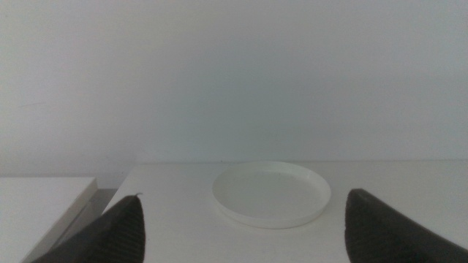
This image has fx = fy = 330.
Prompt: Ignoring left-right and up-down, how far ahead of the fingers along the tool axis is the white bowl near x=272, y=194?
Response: About 36.3 cm along the axis.

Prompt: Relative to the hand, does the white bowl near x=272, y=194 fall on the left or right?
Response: For the white bowl near x=272, y=194, it's right.

